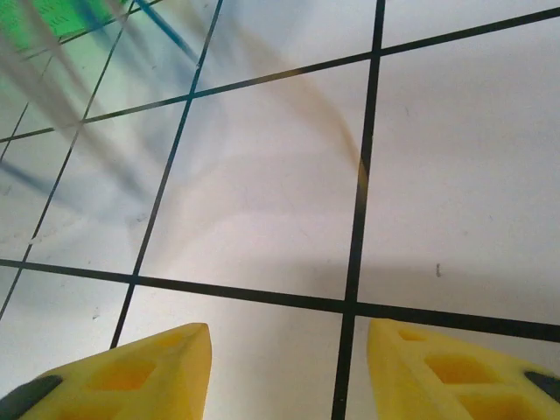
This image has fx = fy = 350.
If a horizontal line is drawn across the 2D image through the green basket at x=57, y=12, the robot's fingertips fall below it.
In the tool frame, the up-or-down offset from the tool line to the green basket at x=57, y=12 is 0.093 m up.
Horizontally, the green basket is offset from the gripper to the left.
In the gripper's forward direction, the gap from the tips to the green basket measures 0.239 m.
